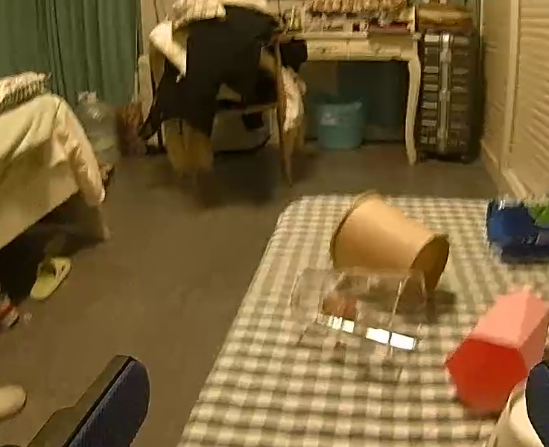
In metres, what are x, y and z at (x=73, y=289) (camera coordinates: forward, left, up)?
(1.465, 0.698, -0.219)

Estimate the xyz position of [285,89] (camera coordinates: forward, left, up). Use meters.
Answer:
(1.978, -0.040, 0.593)

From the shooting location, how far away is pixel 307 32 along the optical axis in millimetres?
2367

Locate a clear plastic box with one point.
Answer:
(362, 313)

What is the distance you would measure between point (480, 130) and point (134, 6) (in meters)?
2.513

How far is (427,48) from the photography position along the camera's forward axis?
7.124 feet

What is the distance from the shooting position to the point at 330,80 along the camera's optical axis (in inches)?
107.11

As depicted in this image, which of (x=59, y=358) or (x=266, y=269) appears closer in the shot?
(x=266, y=269)

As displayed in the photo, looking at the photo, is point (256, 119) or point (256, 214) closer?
point (256, 214)

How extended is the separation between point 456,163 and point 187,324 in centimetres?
179.5

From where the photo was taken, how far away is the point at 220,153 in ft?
8.898

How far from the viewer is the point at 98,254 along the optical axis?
1.693m

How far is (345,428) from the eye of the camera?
0.288 m

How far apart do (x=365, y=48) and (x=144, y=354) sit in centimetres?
183.6

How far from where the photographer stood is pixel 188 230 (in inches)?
72.15

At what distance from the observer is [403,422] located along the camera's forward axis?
0.287m

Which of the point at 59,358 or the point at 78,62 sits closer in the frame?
the point at 59,358

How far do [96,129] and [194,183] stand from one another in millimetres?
979
